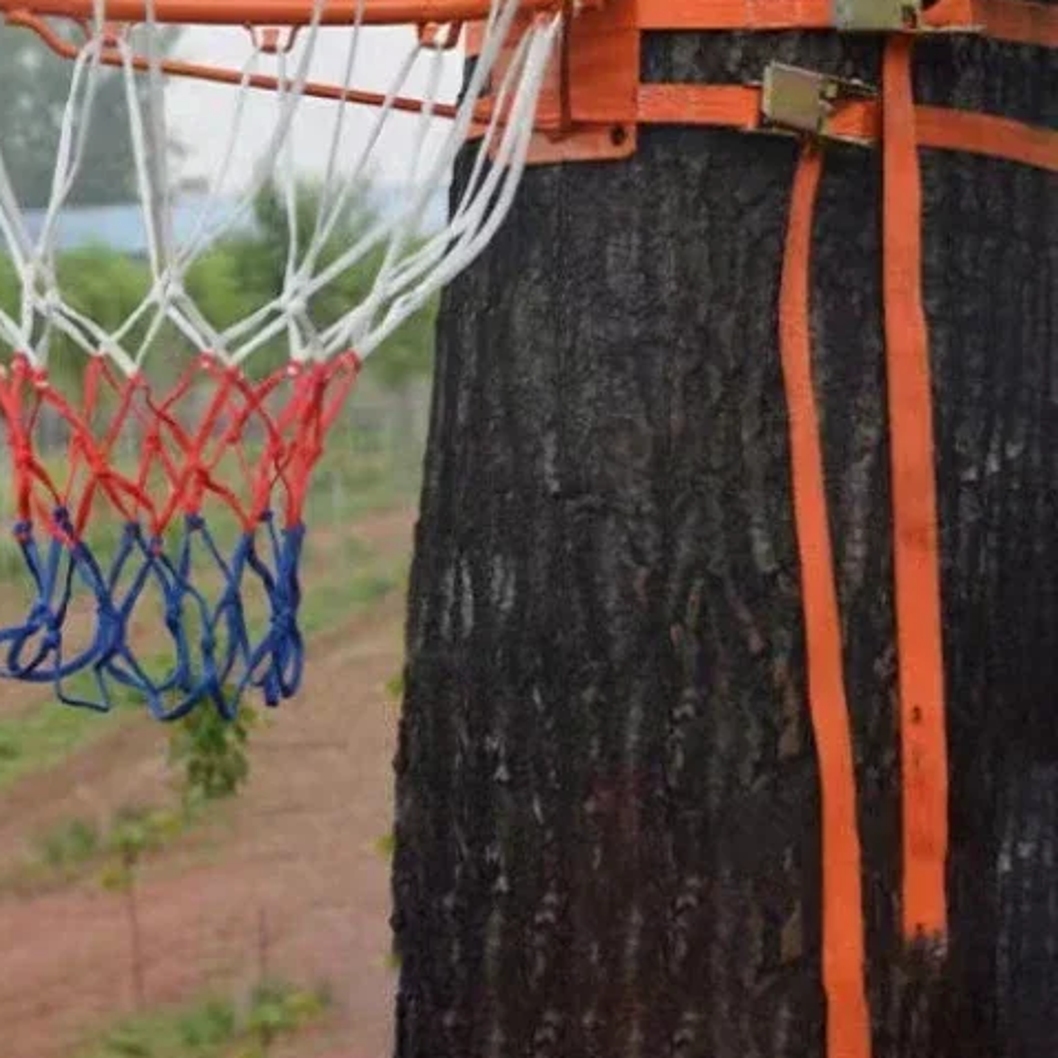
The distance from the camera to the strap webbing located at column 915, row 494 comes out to two hundred seven centimetres.
